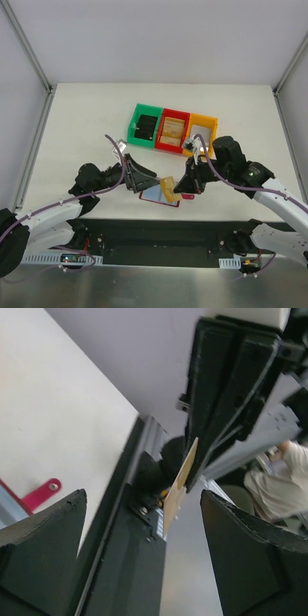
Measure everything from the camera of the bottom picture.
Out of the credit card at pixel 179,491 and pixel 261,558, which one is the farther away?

The credit card at pixel 179,491, it's more distant.

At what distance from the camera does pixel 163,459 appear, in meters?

0.49 m.

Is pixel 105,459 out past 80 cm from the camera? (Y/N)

N

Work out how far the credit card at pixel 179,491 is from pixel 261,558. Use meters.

My estimate is 0.14 m.

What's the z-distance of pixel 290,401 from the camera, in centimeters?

Maybe 48 cm.

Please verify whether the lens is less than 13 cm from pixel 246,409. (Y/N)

N

